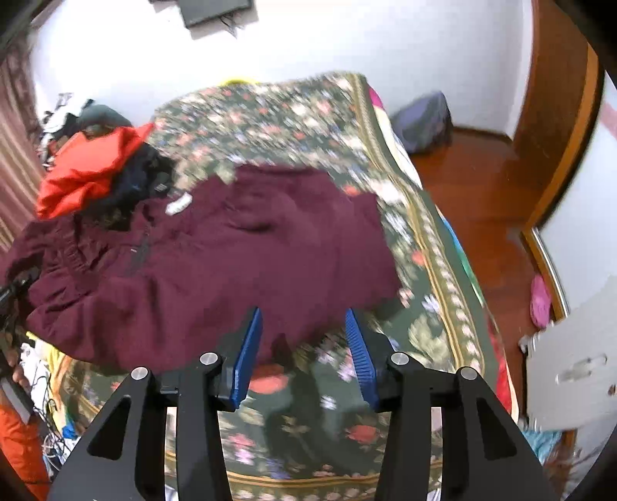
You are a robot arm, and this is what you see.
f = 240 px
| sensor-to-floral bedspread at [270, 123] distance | 22.4 inches |
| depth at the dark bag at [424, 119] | 40.9 inches |
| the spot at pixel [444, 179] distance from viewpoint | 41.7 inches |
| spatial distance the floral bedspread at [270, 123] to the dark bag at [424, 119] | 39.3 inches |
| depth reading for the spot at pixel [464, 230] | 34.2 inches |
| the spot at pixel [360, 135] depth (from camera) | 20.8 inches |
